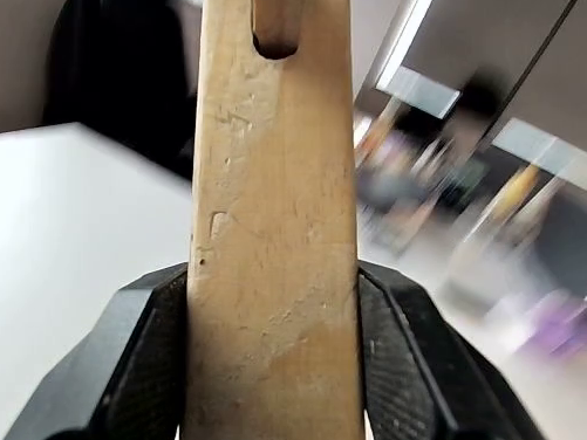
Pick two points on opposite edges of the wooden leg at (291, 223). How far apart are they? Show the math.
True size ≈ 3.9 cm
Endpoints: (193, 223), (355, 223)
Apparent size = 355 − 193 = 162 px
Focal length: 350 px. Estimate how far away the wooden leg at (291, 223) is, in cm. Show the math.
Depth = focal length × true size / apparent size = 350 × 3.9 / 162 = 8.4 cm
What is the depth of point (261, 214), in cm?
8.5
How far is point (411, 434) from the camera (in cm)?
5.8
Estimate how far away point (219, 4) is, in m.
0.092
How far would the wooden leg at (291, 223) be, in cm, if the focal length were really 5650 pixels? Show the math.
Depth = focal length × true size / apparent size = 5650 × 3.9 / 162 = 136.0 cm
